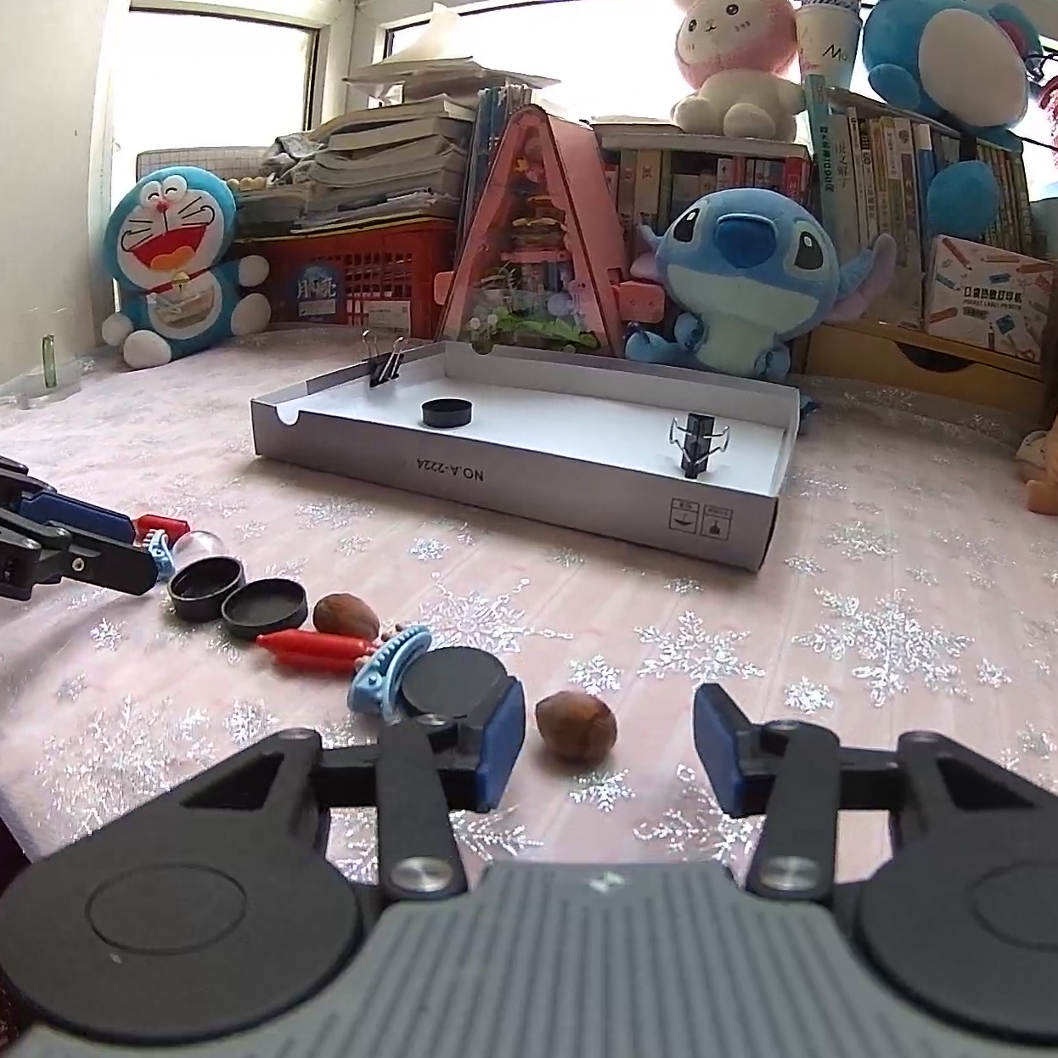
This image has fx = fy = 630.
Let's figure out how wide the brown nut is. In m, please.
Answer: 0.022 m
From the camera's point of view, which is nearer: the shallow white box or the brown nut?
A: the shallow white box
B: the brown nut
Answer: B
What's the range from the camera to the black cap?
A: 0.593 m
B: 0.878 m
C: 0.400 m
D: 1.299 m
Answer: C
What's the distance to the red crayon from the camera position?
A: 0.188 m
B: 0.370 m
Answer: A
